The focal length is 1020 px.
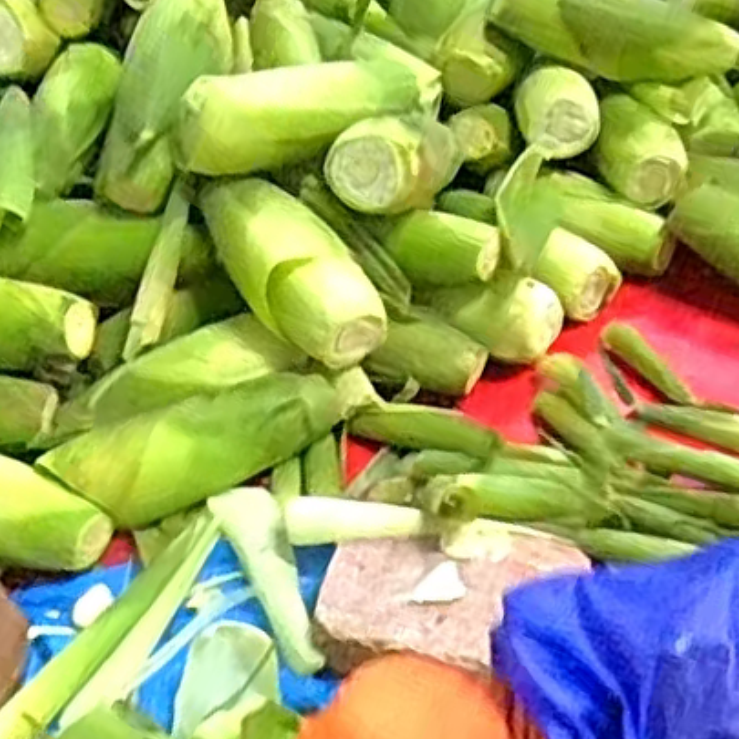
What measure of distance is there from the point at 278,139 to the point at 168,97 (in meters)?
0.095

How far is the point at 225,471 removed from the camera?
0.716 meters

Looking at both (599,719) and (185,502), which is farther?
(185,502)

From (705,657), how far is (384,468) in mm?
405

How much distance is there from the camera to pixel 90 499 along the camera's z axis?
2.298ft

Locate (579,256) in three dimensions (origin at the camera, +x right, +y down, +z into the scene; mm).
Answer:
(181, -97, 877)

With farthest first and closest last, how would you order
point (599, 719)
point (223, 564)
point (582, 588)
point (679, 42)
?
point (679, 42) → point (223, 564) → point (582, 588) → point (599, 719)

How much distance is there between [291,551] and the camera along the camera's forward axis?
2.220ft

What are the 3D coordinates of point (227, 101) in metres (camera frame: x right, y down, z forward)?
(-0.105, -0.197, 0.764)

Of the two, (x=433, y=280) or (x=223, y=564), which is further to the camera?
(x=433, y=280)

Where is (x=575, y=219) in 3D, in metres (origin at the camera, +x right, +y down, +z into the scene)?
(0.182, -0.132, 0.903)

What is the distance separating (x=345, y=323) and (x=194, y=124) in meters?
0.193

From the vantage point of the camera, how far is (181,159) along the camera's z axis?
0.807 metres

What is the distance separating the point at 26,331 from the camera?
75.4cm

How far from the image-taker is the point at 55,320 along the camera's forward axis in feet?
2.484

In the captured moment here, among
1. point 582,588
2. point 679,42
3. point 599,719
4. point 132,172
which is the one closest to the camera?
point 599,719

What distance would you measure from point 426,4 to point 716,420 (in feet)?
1.621

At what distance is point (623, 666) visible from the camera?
360 millimetres

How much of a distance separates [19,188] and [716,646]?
25.41 inches

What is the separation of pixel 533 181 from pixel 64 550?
497 millimetres

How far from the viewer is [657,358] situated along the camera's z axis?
83.2 centimetres

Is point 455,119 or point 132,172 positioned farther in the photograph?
point 455,119

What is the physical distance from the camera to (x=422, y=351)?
2.582 feet
